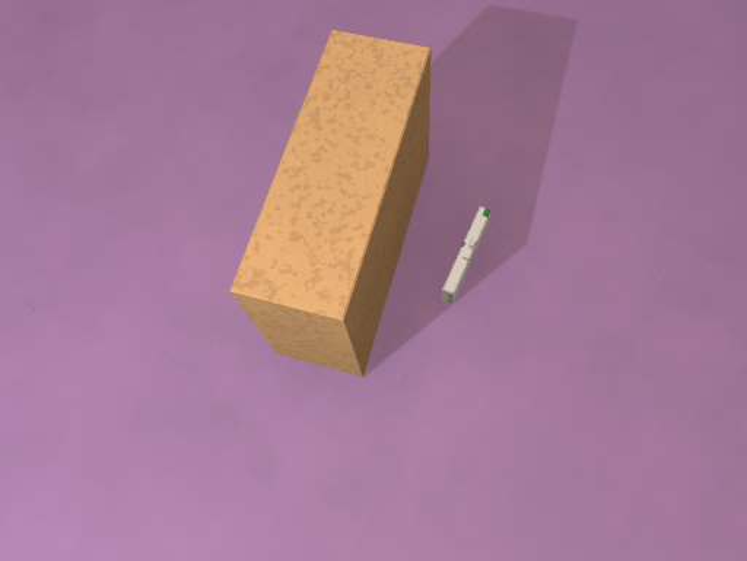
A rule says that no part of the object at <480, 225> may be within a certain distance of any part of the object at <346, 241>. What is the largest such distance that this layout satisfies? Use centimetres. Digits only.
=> 3
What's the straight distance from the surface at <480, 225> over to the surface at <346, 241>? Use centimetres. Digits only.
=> 11
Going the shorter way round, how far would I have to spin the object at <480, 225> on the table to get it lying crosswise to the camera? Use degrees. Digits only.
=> 65
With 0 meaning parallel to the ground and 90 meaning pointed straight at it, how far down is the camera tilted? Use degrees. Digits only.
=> 68
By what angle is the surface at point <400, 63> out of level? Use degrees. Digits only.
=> 0
